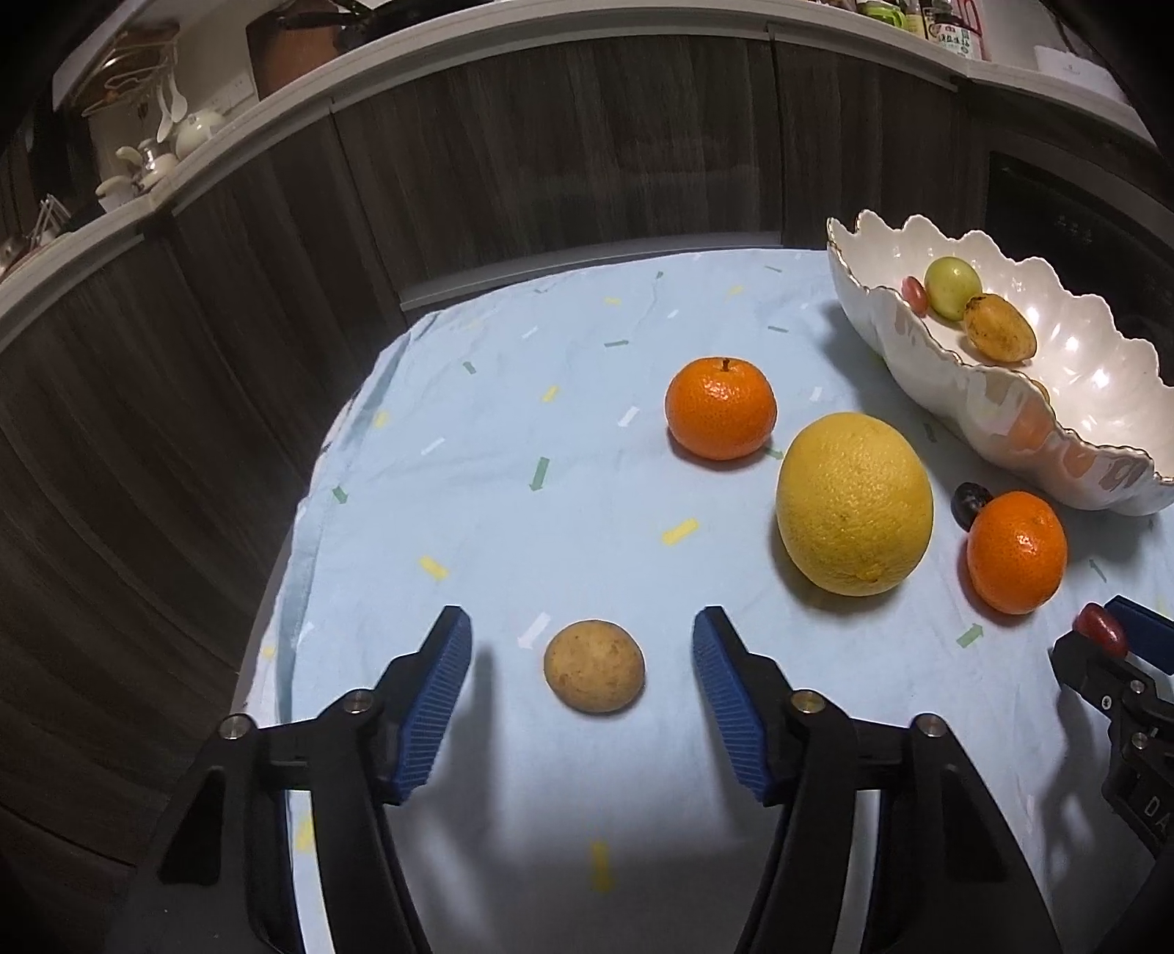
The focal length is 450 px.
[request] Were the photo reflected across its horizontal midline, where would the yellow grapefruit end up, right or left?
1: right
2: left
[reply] 1
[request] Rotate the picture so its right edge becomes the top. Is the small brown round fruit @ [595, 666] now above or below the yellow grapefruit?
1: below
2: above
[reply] 1
